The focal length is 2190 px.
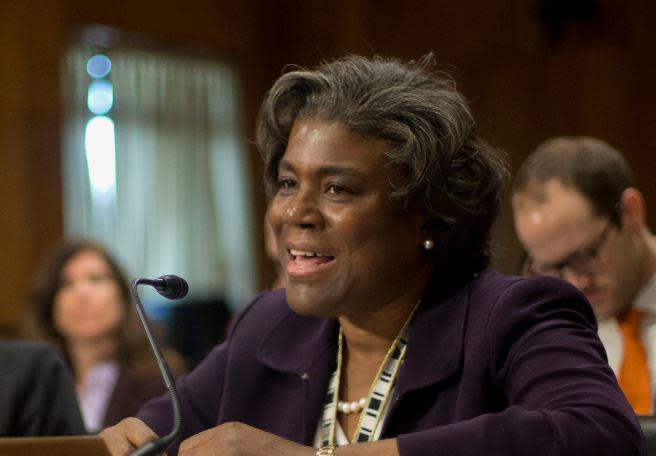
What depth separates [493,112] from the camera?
47.4 ft

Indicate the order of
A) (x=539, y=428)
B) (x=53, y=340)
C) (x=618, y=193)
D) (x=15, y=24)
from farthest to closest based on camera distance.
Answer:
(x=15, y=24), (x=53, y=340), (x=618, y=193), (x=539, y=428)

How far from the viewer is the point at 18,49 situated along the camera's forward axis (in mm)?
15734

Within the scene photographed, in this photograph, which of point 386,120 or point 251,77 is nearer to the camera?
point 386,120

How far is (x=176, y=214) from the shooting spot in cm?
1755

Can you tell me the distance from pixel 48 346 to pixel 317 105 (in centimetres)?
159

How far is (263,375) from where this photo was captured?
4.45 m

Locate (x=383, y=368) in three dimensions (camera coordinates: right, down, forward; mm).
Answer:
(108, 274, 4258)

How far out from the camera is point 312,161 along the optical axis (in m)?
4.06

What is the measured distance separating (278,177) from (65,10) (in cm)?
1171

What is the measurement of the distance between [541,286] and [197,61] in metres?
13.9

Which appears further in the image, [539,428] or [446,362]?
[446,362]

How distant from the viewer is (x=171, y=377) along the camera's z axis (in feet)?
11.0

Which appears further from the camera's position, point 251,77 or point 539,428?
point 251,77

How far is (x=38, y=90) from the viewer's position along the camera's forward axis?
623 inches

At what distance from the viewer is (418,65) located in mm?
4488

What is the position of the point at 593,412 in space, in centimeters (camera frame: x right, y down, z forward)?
(40, 27, 326)

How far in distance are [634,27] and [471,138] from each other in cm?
876

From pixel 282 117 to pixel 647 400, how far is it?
153cm

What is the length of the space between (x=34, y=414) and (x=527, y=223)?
1.50m

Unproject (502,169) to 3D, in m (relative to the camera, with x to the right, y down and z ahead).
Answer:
(0.35, -0.12, 4.36)

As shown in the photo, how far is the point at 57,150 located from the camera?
1596cm

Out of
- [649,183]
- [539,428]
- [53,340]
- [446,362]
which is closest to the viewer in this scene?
[539,428]
